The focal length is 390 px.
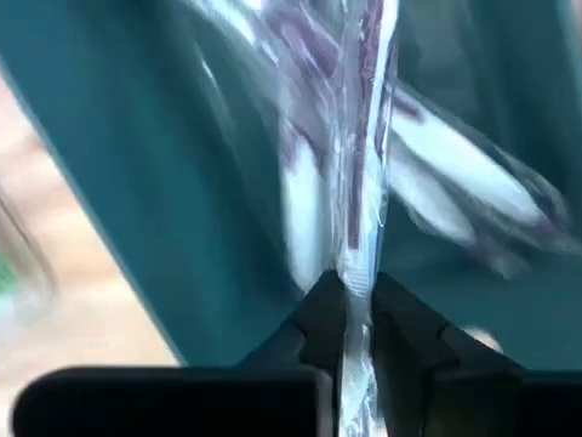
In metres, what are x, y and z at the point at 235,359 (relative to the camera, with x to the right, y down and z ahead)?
(-0.019, 0.048, 0.136)

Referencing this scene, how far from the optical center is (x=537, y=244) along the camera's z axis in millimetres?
131

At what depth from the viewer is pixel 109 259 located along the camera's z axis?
230mm

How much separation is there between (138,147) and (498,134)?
0.426ft

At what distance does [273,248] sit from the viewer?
183 millimetres

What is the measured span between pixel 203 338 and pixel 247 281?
3.5cm

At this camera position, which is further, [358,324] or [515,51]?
[515,51]

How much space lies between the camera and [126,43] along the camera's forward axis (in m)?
0.14

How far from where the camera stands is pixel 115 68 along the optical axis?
135 millimetres

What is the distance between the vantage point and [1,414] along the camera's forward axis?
31.1 centimetres

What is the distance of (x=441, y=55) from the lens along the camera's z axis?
14.4cm

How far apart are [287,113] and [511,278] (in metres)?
0.10

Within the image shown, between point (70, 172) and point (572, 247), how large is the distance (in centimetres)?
15.5

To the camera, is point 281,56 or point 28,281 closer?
point 281,56

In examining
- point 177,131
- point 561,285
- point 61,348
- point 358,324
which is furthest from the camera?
point 61,348

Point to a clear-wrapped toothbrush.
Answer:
(358, 146)

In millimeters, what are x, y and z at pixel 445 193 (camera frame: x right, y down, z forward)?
(55, -9, 136)

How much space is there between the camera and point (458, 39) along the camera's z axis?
5.57 inches
